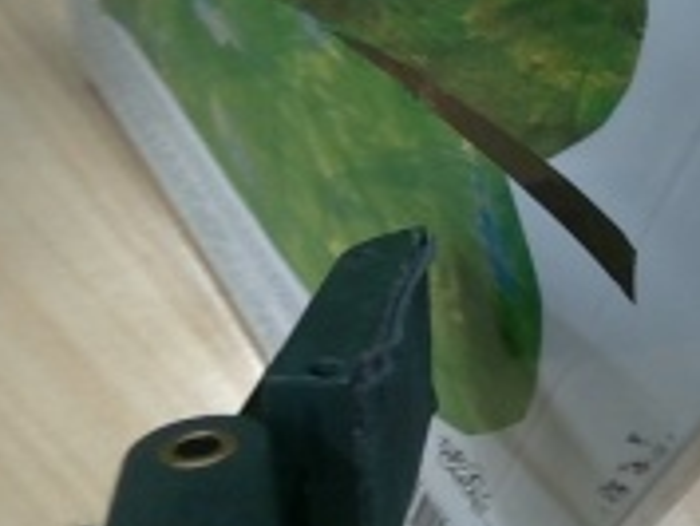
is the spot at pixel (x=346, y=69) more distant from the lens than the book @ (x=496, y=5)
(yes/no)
Yes

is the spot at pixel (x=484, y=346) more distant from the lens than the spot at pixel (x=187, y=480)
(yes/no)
Yes

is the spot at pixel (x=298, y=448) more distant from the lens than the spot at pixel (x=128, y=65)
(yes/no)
No

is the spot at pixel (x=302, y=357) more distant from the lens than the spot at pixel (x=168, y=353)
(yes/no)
No

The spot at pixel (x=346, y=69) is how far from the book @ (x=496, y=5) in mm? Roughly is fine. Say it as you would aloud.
Thirty-two millimetres

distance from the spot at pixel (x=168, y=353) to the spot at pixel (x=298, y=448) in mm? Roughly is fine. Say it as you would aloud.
One hundred nineteen millimetres

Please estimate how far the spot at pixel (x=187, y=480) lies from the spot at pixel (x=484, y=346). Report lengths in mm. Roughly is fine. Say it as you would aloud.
Forty-two millimetres

